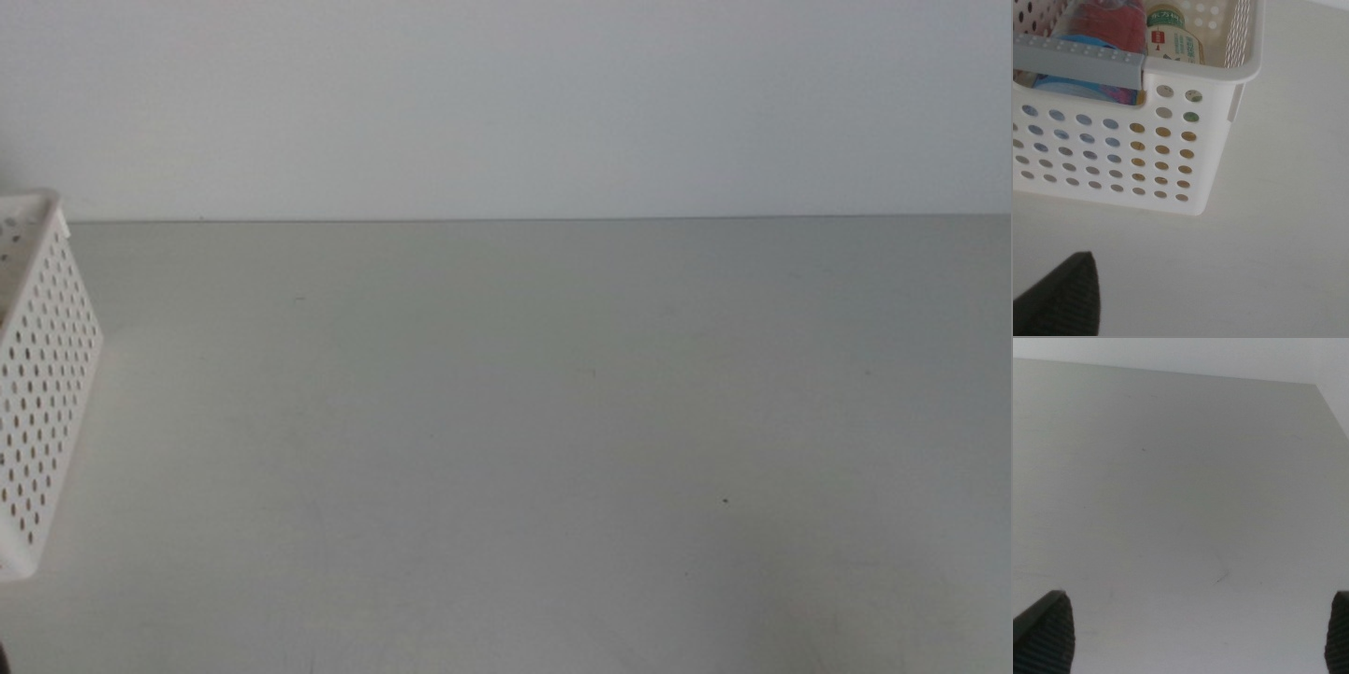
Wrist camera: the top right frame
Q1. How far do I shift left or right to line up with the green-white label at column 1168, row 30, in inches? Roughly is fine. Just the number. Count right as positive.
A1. -2

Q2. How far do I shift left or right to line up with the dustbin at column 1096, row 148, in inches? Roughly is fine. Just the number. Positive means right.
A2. -3

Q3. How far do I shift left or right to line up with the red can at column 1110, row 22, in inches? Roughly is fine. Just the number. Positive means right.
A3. -3

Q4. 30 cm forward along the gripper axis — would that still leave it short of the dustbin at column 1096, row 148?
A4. no

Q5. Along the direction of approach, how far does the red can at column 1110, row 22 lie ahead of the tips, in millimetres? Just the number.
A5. 220

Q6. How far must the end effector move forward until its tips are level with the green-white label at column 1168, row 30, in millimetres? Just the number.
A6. 279

